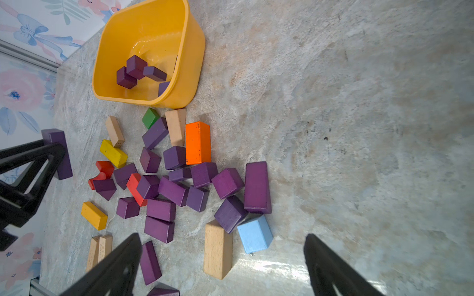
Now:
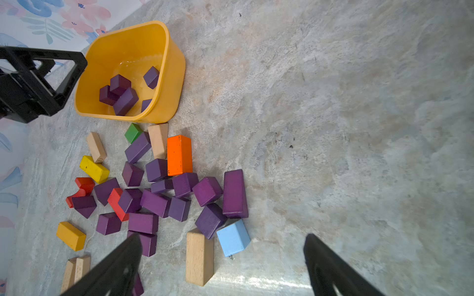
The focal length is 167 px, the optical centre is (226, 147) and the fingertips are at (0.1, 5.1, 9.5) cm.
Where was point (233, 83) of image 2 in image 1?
[259, 64]
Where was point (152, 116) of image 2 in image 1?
[170, 100]
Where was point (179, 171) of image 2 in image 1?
[198, 160]
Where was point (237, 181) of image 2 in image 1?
[260, 174]
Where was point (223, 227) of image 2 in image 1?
[244, 221]
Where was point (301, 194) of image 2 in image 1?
[334, 193]
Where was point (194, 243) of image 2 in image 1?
[213, 236]
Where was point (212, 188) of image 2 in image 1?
[233, 181]
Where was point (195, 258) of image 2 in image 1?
[214, 251]
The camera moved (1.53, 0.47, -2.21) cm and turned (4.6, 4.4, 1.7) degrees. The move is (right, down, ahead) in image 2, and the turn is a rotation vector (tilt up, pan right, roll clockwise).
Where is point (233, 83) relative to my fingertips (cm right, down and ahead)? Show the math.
Match in image 1: (259, 64)
Lens distortion: small
Without the rotation = (259, 64) rotated by (-4.6, -4.4, -1.7) degrees = (243, 80)
Parallax in x = 243 - 233 = 10 px
Pixels from centre = 243 - 226 = 17 px
Depth = (focal length * move right - pixels from centre * move ahead) / parallax = (167 * 1.53 - 17 * (-2.21)) / 10 = (255.51 - (-37.57)) / 10 = 293.08 / 10 = 29.3 cm
Right of the camera ≈ 1.3 cm
Down from the camera ≈ -10.6 cm
From the fingertips = (right, down, depth) - fingertips = (1.3, -10.6, 29.3) - (0.1, 5.1, 9.5) = (1.2, -15.7, 19.8) cm
Between the fingers? no
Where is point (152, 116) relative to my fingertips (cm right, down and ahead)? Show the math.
Match in image 1: (170, 100)
Lens distortion: small
Without the rotation = (170, 100) rotated by (-4.6, -4.4, -1.7) degrees = (155, 115)
Parallax in x = 155 - 152 = 3 px, too small to triangulate
Depth by eye ≈ 29.4 cm
Right of the camera ≈ -13.0 cm
Down from the camera ≈ -5.2 cm
From the fingertips = (right, down, depth) - fingertips = (-13.0, -5.2, 29.4) - (0.1, 5.1, 9.5) = (-13.1, -10.3, 19.9) cm
Between the fingers? no
